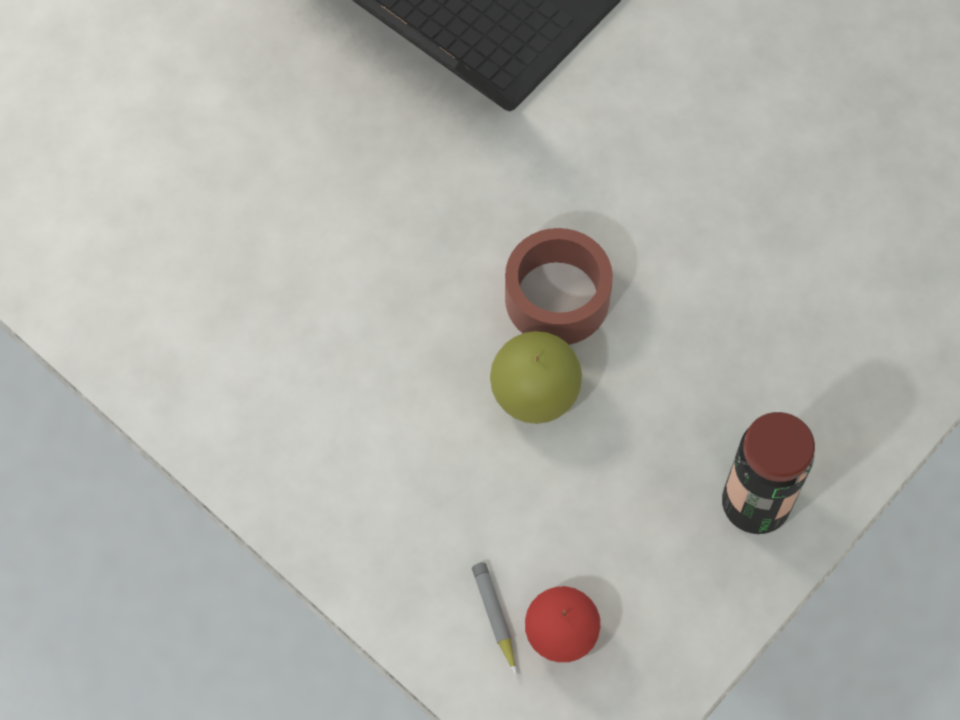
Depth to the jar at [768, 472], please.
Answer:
4.7 feet
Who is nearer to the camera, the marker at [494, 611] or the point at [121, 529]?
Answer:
the marker at [494, 611]
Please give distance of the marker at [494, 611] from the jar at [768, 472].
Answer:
0.9 feet
